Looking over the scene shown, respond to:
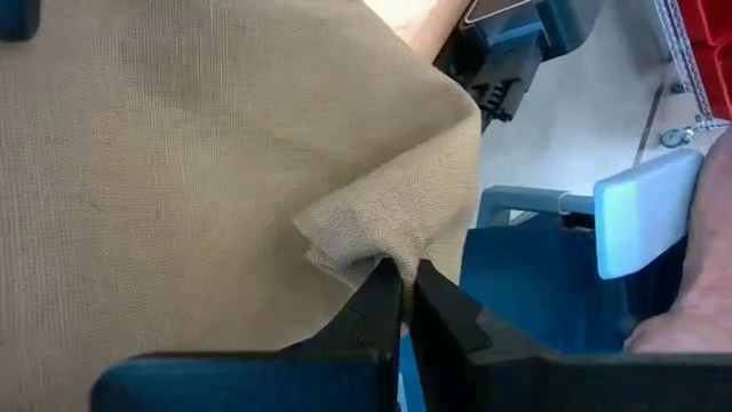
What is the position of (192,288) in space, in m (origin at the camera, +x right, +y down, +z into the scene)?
(-0.050, 0.022, 0.103)

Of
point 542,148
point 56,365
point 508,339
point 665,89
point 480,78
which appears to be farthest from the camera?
point 665,89

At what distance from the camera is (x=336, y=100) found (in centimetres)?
12.3

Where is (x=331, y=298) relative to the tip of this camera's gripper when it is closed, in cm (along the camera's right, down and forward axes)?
(-2.3, 1.0, 1.2)

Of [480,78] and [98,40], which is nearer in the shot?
[98,40]

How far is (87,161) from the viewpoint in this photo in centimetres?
9.5

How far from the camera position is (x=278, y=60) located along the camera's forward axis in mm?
112

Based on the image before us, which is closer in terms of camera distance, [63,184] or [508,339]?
[508,339]

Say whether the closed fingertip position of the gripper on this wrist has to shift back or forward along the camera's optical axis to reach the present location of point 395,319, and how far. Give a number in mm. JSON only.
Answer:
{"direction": "back", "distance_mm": 41}

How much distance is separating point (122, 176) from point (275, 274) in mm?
49

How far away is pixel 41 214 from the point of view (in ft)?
0.296

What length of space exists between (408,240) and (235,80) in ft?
0.220

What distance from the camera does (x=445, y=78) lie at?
0.135 metres

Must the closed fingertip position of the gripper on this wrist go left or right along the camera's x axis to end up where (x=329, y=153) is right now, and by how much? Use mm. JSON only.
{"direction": "left", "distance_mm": 23}

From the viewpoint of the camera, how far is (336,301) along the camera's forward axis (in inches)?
4.79

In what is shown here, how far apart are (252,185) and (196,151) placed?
0.70 inches

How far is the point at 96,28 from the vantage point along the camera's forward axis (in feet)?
0.315

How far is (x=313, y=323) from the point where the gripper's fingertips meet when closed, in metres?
0.034

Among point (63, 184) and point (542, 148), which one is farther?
point (542, 148)

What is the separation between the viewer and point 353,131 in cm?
12.7

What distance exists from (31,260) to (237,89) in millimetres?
67

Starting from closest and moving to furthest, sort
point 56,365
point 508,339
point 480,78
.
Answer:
point 508,339 < point 56,365 < point 480,78

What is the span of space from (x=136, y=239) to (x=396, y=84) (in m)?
0.094

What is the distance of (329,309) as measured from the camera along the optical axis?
121 mm

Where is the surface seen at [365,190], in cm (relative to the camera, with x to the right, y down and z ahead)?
(-0.1, -0.5, 9.8)

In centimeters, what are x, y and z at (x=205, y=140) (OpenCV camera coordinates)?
(-4.5, -1.9, 10.2)

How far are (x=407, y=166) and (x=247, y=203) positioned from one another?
0.048m
